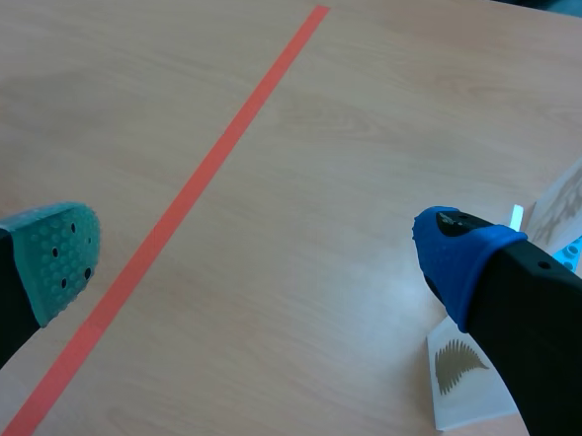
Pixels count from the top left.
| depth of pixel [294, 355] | 300 mm |
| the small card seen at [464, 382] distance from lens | 225 mm |
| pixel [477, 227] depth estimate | 89 mm |
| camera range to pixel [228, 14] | 519 mm |
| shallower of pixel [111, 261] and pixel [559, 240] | pixel [559, 240] |
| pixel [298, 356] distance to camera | 299 mm |
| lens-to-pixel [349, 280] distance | 328 mm |
